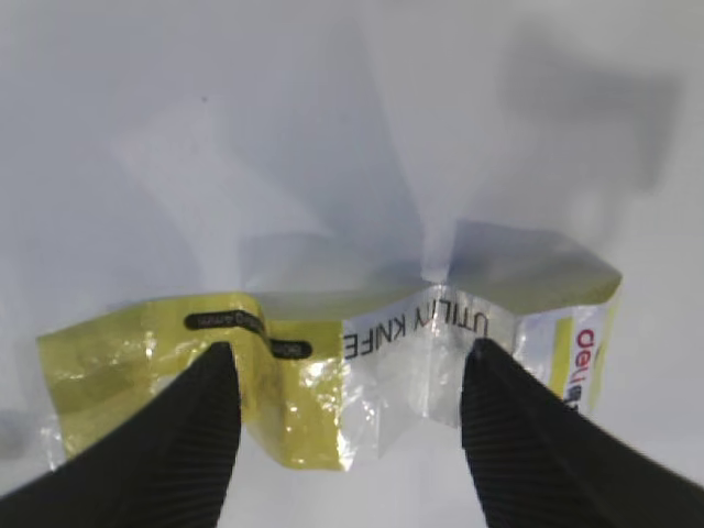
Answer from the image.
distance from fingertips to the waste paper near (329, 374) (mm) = 6
